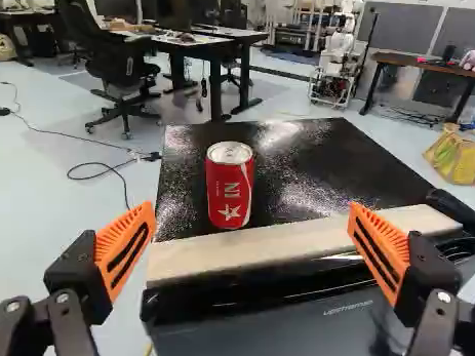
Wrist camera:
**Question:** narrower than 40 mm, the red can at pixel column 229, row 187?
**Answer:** No

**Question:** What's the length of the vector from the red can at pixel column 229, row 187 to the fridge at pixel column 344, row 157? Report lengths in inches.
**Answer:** Approximately 12.0 in

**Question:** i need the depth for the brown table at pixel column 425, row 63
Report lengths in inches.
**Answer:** Approximately 100.3 in

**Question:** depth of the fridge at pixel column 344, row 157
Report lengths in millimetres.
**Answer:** Approximately 499 mm

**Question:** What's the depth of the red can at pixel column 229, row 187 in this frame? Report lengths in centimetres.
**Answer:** Approximately 28.8 cm

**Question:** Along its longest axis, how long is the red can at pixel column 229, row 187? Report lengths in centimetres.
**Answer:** Approximately 11.6 cm

